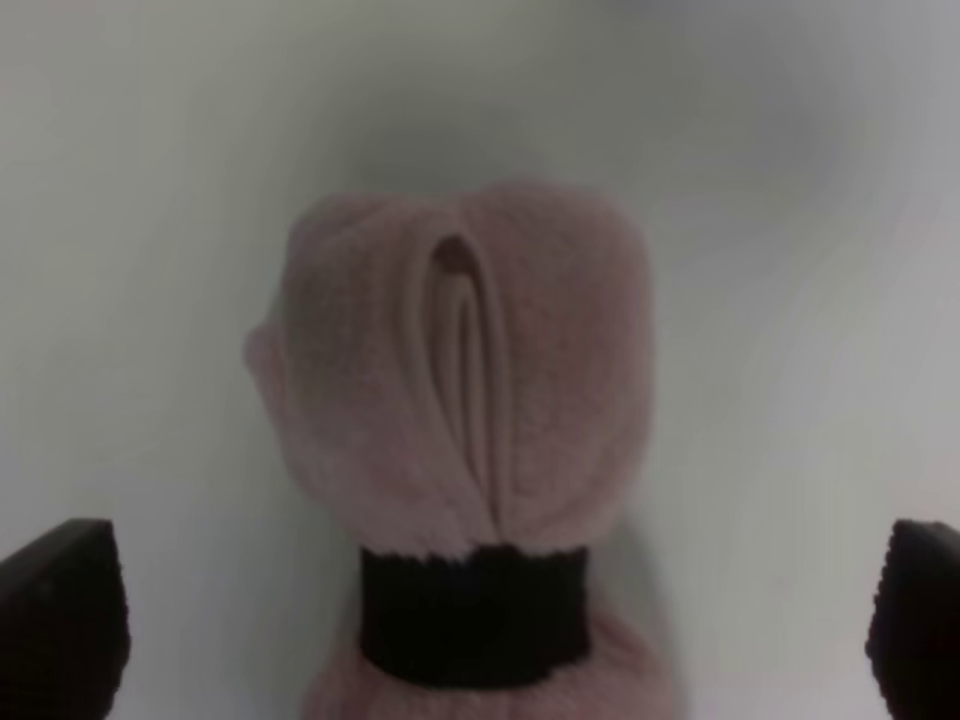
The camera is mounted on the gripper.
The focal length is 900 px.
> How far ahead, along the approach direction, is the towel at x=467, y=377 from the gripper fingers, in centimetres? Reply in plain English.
Measured along the approach axis, the fingertips are short of the towel at x=467, y=377 by 7.6 cm.
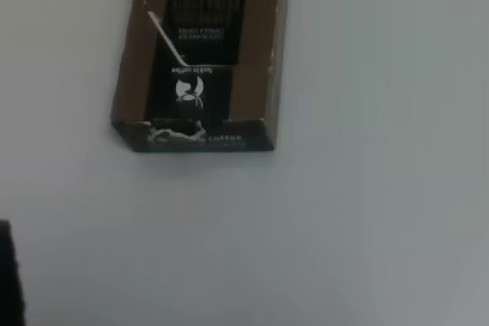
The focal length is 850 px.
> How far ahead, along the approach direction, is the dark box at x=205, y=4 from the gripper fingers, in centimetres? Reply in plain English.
Measured along the approach axis, the fingertips are short of the dark box at x=205, y=4 by 27.5 cm.
